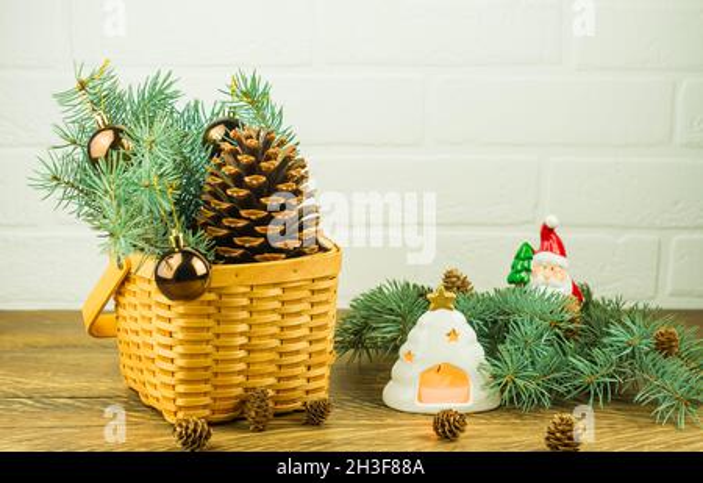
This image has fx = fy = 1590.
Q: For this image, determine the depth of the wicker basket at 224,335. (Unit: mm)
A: That's 1117 millimeters.
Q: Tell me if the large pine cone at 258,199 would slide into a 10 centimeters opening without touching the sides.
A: yes
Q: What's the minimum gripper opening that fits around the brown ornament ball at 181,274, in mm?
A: Just about 36 millimeters.
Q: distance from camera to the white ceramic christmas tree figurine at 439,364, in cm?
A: Around 117.2 centimeters.
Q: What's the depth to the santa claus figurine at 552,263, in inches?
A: About 49.8 inches.
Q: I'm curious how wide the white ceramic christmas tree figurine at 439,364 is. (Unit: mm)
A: That'd be about 89 millimeters.
